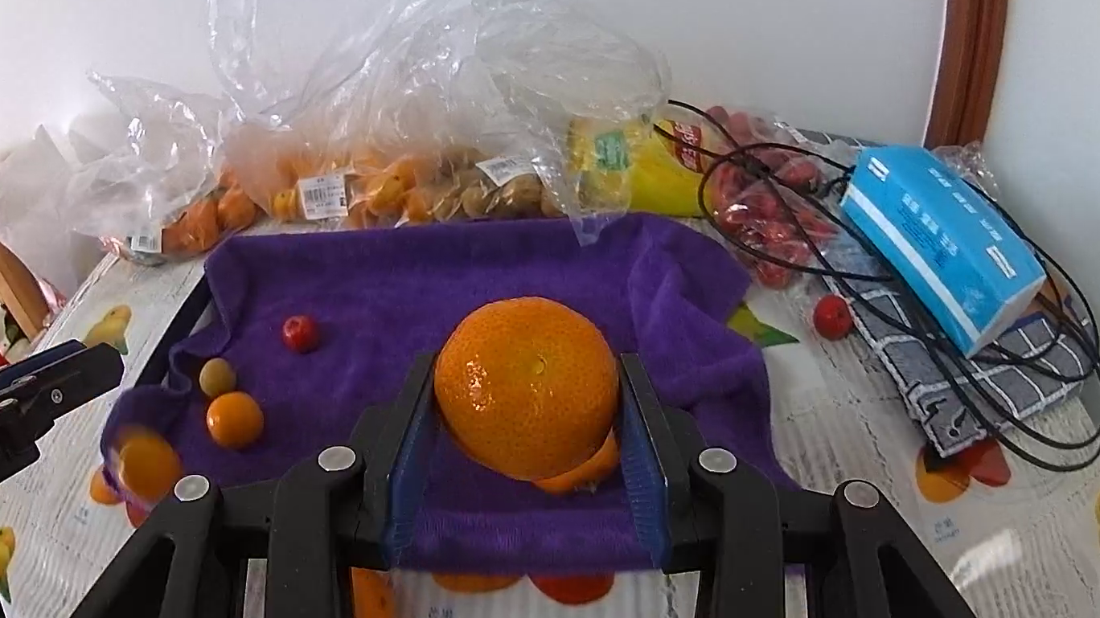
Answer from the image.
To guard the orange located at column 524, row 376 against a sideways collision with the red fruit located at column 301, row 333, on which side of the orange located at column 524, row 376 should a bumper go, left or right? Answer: left
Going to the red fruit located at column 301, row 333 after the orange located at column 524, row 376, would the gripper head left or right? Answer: left
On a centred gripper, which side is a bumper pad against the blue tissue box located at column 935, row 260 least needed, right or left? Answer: left
